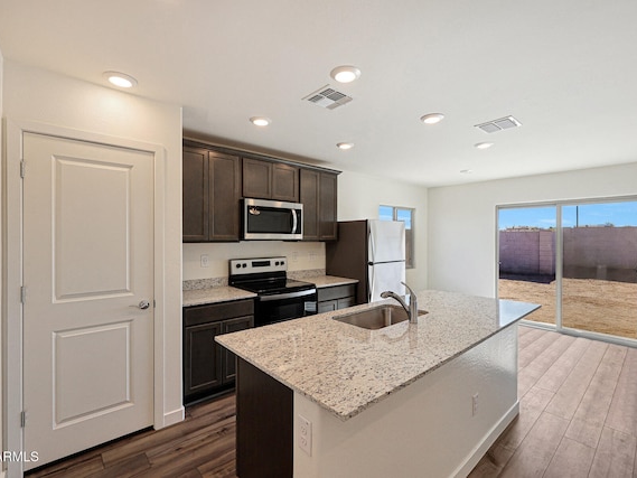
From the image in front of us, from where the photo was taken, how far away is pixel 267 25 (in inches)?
57.5

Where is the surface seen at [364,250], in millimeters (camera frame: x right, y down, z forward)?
(587, 144, 3920)

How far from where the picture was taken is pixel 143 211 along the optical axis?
2174 mm

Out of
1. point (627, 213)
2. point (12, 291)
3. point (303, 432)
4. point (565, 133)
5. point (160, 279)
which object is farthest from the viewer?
point (627, 213)

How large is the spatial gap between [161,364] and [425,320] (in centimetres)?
192

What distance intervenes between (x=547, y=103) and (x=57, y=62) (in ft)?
10.7

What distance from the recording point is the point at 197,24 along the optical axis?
4.78 ft

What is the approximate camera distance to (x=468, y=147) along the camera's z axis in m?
3.37

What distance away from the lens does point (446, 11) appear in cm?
136

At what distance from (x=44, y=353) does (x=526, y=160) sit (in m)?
5.07

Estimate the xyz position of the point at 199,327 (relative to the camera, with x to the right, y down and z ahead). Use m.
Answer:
(-1.01, 0.75, 2.58)

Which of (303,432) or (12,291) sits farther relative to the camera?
(12,291)

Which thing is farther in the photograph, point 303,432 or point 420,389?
point 420,389

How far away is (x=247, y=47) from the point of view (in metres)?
1.63

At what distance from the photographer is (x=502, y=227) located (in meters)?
5.25

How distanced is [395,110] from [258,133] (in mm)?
1341

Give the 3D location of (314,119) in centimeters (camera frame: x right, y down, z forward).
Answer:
(-4, -103, 263)

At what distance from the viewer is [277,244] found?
3.91m

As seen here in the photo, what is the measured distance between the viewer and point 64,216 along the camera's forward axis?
1.90 meters

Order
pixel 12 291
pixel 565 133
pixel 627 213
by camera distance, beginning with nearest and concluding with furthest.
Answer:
pixel 12 291 < pixel 565 133 < pixel 627 213

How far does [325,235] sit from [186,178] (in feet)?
6.23

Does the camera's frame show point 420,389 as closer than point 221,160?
Yes

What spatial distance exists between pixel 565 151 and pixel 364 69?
3035mm
